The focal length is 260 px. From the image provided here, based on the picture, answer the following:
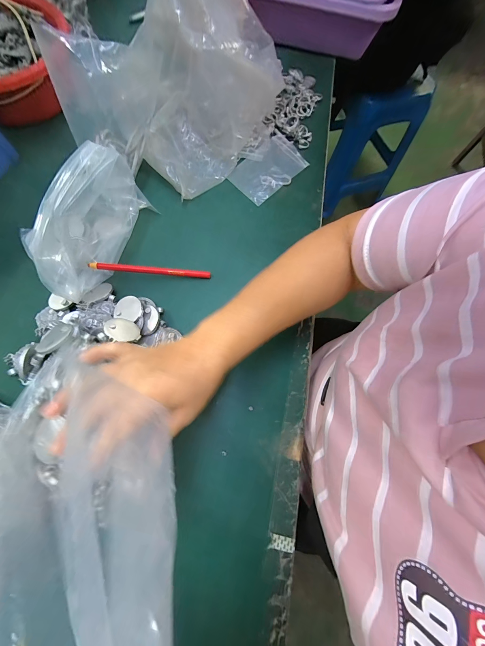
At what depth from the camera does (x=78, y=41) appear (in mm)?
267

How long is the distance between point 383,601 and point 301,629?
0.988m

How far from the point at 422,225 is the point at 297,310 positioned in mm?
119

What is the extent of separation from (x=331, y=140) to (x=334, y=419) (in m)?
1.383

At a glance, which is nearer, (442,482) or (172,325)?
(442,482)

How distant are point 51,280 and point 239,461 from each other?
0.993 feet

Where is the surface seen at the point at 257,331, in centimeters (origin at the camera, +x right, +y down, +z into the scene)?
(1.3, 0.8, 24.3)

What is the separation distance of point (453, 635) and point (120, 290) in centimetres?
40.5

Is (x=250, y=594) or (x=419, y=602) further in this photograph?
(x=250, y=594)

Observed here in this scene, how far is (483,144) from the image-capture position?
1126 millimetres

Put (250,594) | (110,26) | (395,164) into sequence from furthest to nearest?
(395,164), (110,26), (250,594)

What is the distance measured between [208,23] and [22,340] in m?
0.440

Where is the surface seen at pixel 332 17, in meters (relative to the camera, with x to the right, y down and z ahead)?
(0.153, -0.524, 0.432)

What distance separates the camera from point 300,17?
17.41 inches

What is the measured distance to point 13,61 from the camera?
0.362 m

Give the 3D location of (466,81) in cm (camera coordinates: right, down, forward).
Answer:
(107.3, -115.6, 123.1)

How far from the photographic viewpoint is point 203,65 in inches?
12.43

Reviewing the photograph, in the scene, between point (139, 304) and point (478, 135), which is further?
point (478, 135)

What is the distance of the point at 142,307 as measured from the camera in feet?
1.064

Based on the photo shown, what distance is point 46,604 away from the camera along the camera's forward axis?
0.421 feet

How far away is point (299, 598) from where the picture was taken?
34.01 inches

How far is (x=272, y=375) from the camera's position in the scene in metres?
0.335

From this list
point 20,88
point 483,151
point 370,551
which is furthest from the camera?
point 483,151
